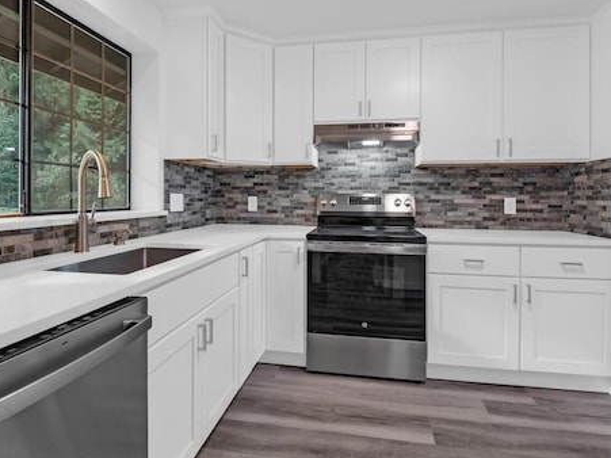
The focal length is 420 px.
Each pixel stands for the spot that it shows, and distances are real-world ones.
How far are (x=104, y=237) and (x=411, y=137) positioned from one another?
1.98 meters

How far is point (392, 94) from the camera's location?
284 cm

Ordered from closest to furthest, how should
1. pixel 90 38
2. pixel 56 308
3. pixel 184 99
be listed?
pixel 56 308, pixel 90 38, pixel 184 99

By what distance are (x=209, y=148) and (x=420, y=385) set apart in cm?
194

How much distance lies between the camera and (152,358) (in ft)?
4.34

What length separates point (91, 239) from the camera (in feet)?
6.55

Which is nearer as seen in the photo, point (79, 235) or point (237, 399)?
point (79, 235)

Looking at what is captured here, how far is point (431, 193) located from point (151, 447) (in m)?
2.49

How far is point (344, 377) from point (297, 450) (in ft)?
2.66

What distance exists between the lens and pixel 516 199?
3.06m

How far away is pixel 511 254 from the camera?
2481 mm

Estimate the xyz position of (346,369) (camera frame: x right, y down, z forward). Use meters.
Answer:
(0.25, 0.87, 2.64)

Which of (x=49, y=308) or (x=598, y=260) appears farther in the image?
(x=598, y=260)

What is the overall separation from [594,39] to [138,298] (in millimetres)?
2997

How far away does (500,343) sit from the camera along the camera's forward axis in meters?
2.52

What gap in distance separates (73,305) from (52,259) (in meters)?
0.79

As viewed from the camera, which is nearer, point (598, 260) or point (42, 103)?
point (42, 103)

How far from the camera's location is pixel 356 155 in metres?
3.20

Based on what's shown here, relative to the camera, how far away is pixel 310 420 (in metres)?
2.13

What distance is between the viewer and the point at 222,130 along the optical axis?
2745 millimetres

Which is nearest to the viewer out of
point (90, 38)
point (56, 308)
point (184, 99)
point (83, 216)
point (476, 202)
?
point (56, 308)

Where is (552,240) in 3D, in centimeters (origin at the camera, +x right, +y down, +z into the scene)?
(143, 6, 246)

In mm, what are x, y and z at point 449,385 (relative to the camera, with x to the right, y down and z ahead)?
(864, 941, 2581)
